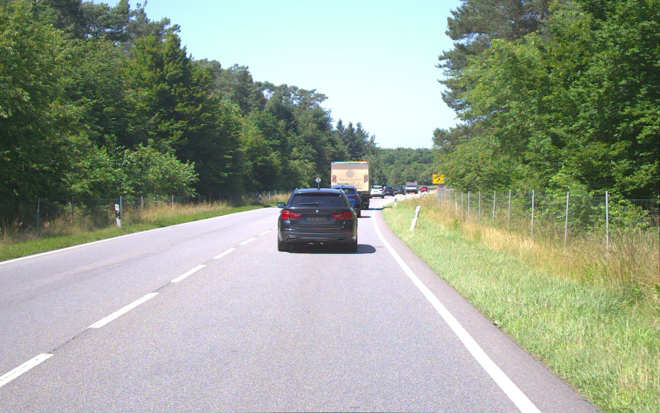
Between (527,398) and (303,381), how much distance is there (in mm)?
1777

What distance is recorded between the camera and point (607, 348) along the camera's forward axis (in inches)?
398

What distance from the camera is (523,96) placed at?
45424 mm

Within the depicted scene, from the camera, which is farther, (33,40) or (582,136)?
(33,40)

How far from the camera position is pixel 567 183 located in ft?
133

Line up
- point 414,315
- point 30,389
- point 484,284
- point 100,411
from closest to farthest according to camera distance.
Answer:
point 100,411, point 30,389, point 414,315, point 484,284

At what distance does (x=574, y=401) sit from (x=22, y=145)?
118 feet

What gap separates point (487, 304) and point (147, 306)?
430 cm

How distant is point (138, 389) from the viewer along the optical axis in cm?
883

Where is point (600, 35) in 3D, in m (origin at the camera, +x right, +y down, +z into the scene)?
(8.45, -5.13, 36.55)

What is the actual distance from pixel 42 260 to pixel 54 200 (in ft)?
84.7

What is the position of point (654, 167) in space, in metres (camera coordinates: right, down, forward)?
(10.16, -1.07, 36.61)

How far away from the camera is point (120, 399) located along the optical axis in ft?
27.9

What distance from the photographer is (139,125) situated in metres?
77.8

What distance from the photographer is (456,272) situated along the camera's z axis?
20270 mm

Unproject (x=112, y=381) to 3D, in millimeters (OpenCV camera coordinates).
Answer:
(-1690, 1390, 9224)

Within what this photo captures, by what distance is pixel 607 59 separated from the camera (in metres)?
38.8

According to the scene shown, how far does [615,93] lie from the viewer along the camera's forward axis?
122 ft

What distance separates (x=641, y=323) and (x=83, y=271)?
34.9 ft

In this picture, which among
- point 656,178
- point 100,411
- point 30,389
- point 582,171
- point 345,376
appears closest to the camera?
point 100,411

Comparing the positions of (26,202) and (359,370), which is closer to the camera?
(359,370)

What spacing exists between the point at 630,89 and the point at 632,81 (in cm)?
155
